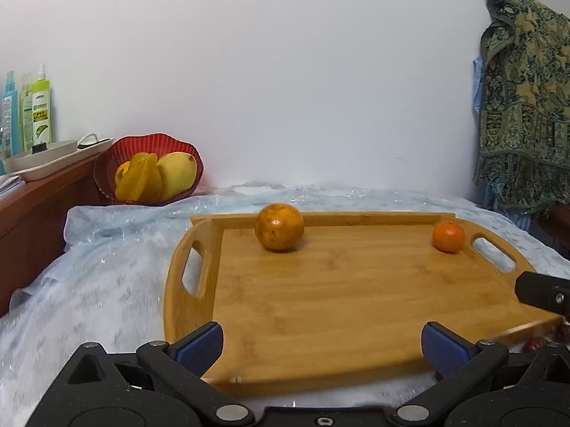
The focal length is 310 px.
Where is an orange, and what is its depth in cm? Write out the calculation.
Location: (449, 237)
Endpoints: (445, 252), (451, 221)
Apparent size = sqrt((451 - 445)^2 + (252 - 221)^2) = 32 px
Real size ≈ 3.9 cm
Distance from the camera = focal length * real size / apparent size = 310 * 3.9 / 32 = 37.8 cm
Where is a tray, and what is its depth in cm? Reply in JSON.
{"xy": [338, 310], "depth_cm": 26.3}
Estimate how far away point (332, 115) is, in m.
0.679
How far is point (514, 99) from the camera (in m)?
0.628
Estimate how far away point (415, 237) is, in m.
0.406
